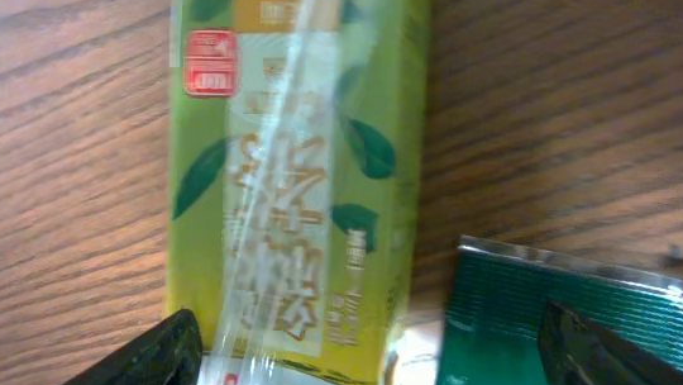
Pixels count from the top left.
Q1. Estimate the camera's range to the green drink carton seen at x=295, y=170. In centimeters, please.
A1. around 9.0 cm

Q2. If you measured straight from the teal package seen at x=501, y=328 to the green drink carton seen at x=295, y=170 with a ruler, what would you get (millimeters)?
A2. around 73 mm

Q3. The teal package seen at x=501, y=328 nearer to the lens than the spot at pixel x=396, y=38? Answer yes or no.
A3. no

